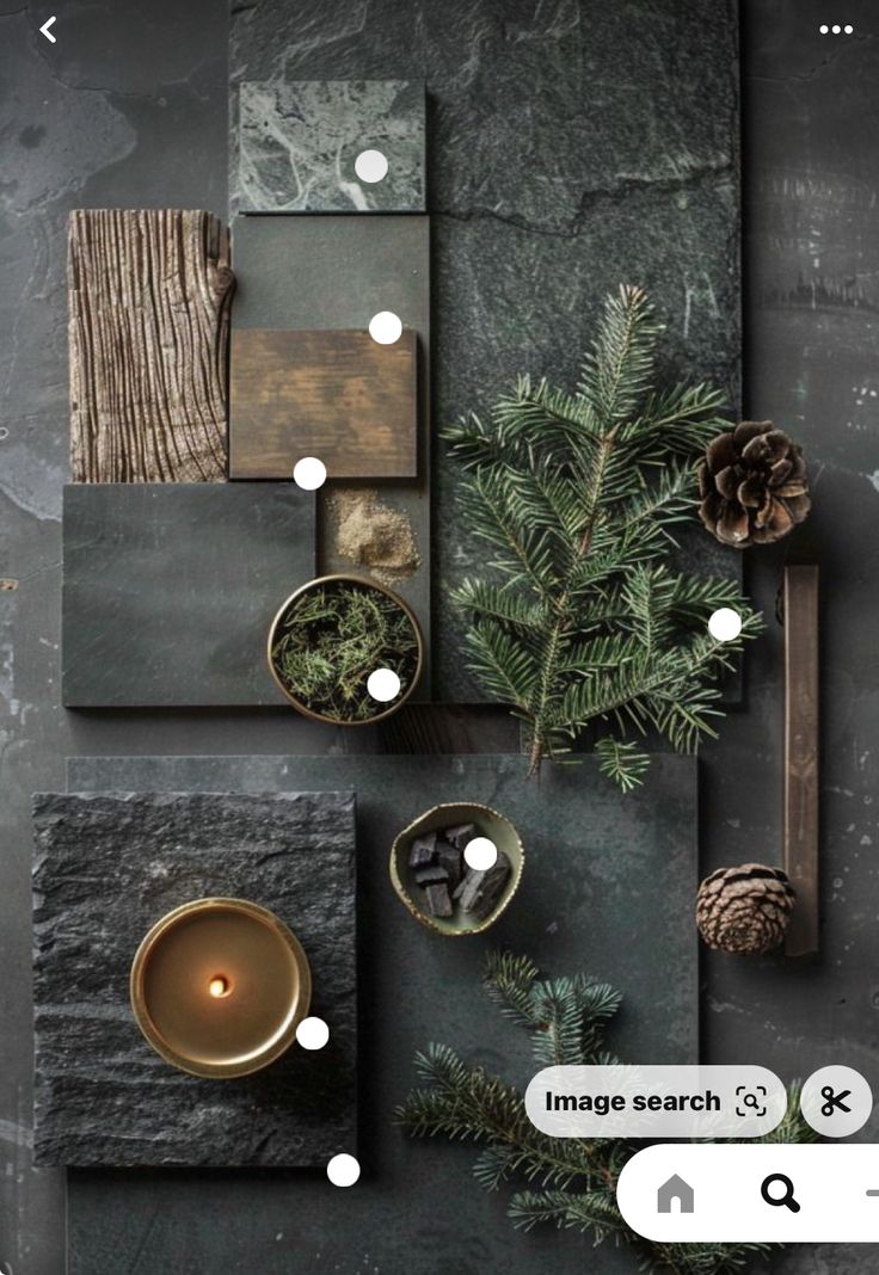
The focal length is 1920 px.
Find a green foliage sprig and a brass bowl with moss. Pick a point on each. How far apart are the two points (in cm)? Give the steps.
Green foliage sprig: pixel (595, 552), depth ≈ 89.0 cm
Brass bowl with moss: pixel (343, 650), depth ≈ 87.6 cm
Offset across the image ≈ 12.4 cm
Depth offset = 89.0 − 87.6 = 1.4 cm
Straight-line distance = √(offset across the image² + depth offset²) = √(12.4² + 1.4²) = 12.5 cm
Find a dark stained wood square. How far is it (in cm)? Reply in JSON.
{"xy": [323, 404], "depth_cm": 90.0}
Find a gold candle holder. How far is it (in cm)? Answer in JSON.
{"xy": [220, 987], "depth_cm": 84.5}
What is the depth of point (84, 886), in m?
0.891
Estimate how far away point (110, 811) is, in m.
0.892
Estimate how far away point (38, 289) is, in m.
0.922
